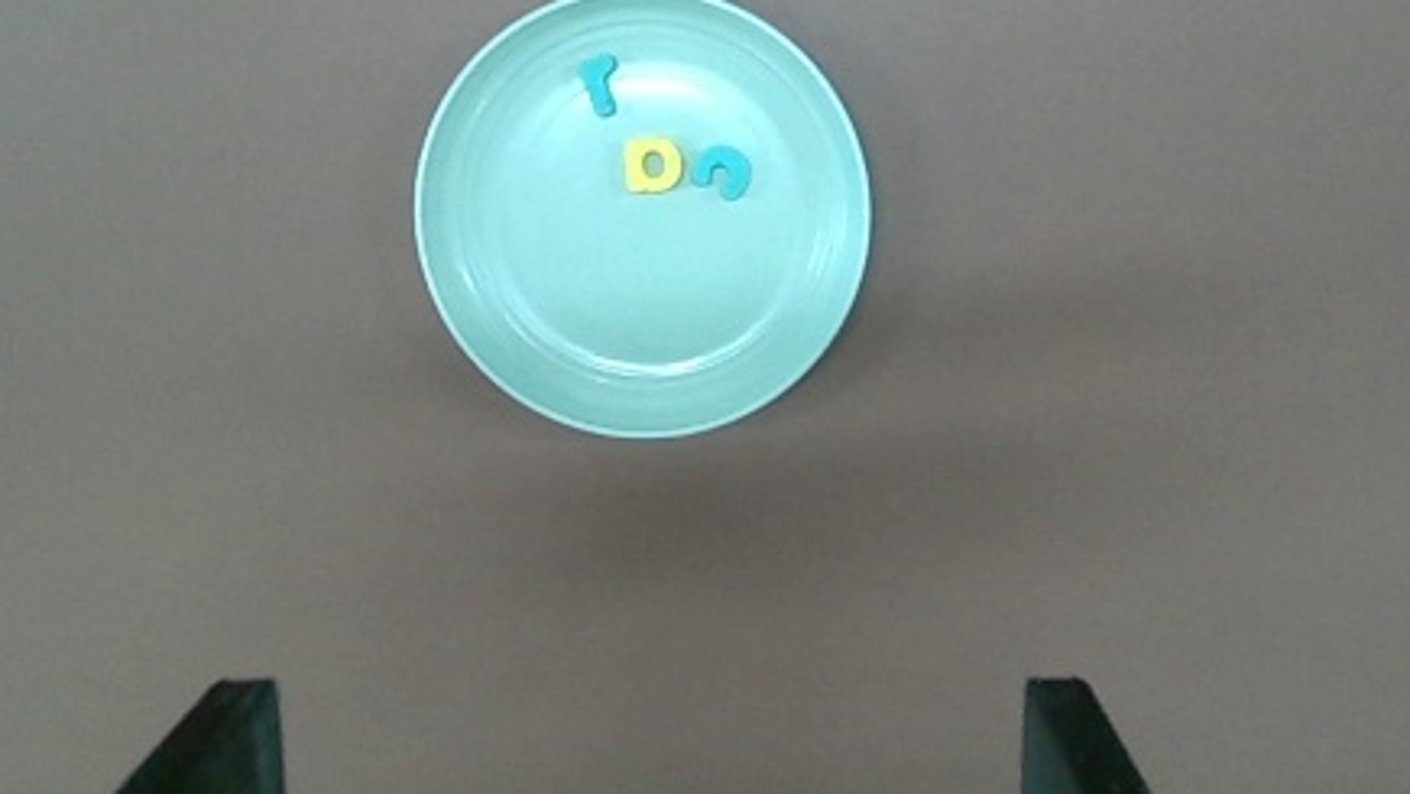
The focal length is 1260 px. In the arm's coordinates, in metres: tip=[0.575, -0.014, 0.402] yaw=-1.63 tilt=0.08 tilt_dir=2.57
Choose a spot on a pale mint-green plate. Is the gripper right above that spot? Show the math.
Pale mint-green plate: pixel (643, 315)
Spot straight below the gripper: (748, 228)
Offset right in the picture ≈ -0.049 m
Offset up in the picture ≈ -0.039 m
Picture right, in the arm's axes = (cos(yaw), sin(yaw)) = (cos(-1.63), sin(-1.63)) = (-0.059, -0.998)
Picture up, in the arm's axes = (-sin(yaw), cos(yaw)) = (0.998, -0.059)
Move = offset right × picture right + offset up × picture up = -0.049 × (-0.059, -0.998) + (-0.039) × (0.998, -0.059) = (-0.036, 0.051) m
Target = tip + move = (0.575, -0.014) + (-0.036, 0.051) = (0.539, 0.037) m
Length of the move = √((-0.036)² + 0.051²) = 0.062 m
Lined up (within 0.02 m)? 0.062 ≥ 0.02, so no
